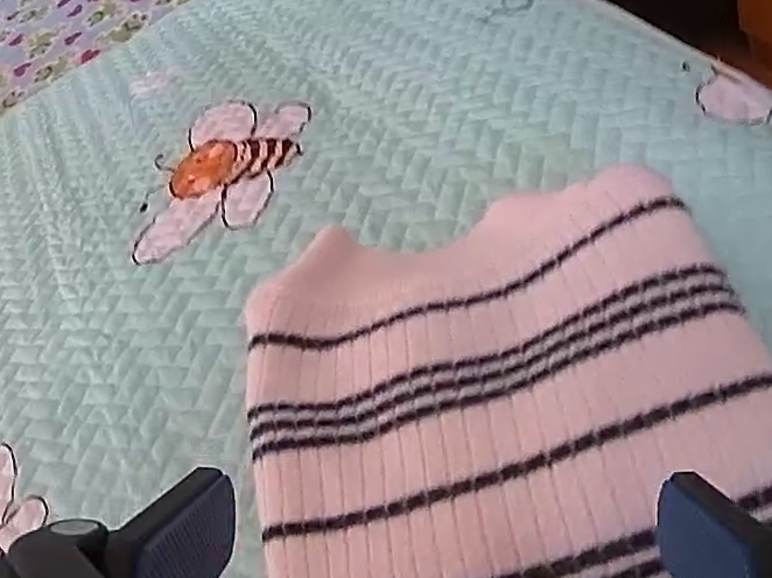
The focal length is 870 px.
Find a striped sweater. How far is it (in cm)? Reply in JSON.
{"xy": [472, 421], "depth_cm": 28.7}
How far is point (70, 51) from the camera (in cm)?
92.7
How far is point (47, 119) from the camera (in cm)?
78.3
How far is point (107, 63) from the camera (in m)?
0.84
